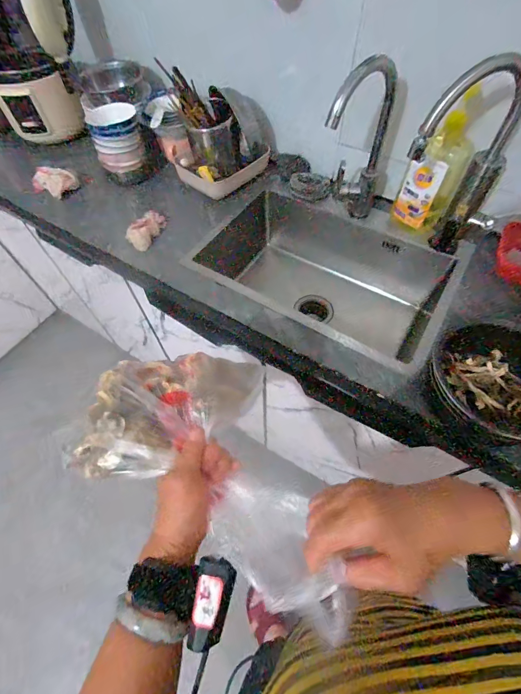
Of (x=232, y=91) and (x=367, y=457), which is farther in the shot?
(x=232, y=91)

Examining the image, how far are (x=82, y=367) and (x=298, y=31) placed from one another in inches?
65.51

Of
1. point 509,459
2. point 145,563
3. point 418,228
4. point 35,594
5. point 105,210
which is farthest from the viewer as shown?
point 35,594

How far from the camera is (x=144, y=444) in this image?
347 millimetres

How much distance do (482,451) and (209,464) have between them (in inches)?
17.52

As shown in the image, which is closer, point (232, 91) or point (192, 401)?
point (192, 401)

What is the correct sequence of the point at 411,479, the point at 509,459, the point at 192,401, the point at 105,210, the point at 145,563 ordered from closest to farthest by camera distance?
1. the point at 145,563
2. the point at 192,401
3. the point at 509,459
4. the point at 411,479
5. the point at 105,210

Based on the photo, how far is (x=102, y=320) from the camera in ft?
4.265

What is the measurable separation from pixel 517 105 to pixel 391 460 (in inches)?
25.91

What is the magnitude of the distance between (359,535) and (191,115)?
87.6 cm

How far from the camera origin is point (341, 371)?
62.2 centimetres

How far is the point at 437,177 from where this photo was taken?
0.678 metres

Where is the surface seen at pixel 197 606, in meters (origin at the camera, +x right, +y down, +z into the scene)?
(-0.056, 0.232, 0.291)

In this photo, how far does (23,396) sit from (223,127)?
1522 millimetres

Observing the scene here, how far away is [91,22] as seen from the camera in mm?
1000

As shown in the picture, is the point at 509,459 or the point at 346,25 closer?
the point at 509,459

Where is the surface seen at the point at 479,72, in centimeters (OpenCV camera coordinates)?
(29.6, -37.1, 44.2)

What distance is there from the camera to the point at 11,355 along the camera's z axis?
1521 mm

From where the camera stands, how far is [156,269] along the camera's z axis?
2.493ft

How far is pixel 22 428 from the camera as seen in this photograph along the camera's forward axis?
1.573 meters

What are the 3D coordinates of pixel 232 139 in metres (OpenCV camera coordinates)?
(-0.070, -0.519, 0.816)

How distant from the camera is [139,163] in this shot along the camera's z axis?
893 millimetres

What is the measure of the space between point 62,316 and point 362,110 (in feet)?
5.246
